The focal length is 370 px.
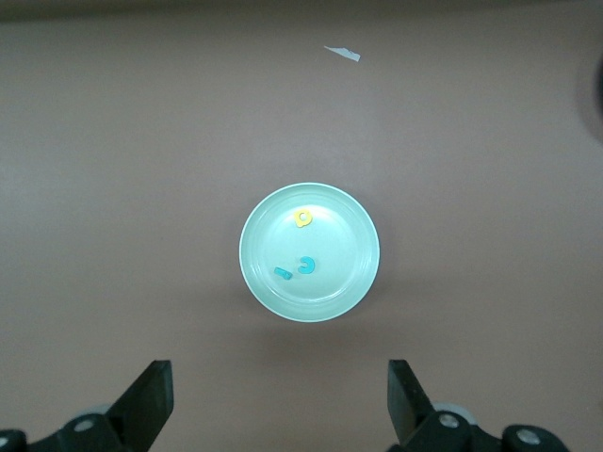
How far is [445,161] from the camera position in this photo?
1.729 ft

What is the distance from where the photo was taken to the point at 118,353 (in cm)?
55.8

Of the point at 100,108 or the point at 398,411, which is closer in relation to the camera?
the point at 398,411

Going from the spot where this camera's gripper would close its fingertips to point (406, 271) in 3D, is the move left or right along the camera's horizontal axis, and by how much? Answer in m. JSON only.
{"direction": "right", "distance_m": 0.160}

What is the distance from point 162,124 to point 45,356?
40.3cm

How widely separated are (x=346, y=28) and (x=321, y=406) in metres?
0.559

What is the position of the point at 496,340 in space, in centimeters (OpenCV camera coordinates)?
(28.2, 16.2, 53.3)

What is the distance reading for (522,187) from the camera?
0.523 metres

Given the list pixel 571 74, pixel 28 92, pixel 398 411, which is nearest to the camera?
pixel 398 411

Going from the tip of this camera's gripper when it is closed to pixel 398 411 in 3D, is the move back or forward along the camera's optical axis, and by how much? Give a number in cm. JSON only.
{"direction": "back", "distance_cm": 3.2}

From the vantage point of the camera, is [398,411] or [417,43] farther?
[417,43]

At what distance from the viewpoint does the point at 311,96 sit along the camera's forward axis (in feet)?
1.743

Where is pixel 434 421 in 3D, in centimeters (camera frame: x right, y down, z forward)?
(3.8, 5.5, 10.5)

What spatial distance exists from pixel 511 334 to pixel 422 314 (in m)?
0.133

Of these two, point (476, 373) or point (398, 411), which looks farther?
point (476, 373)

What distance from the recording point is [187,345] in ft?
1.815

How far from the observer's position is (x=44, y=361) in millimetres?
564

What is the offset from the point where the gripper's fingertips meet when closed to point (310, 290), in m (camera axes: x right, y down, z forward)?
(0.019, 0.026, 0.370)

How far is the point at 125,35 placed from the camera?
21.22 inches

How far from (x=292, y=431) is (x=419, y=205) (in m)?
0.390

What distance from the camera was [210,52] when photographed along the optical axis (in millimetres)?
535

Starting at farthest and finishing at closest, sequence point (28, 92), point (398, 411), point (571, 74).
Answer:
point (28, 92) → point (571, 74) → point (398, 411)

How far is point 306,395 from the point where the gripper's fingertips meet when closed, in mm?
427

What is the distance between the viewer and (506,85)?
20.43 inches

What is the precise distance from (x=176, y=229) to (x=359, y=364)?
0.340m

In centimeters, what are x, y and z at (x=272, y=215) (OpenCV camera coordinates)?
(-4.6, -2.1, 52.9)

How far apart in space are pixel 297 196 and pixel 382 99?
0.613ft
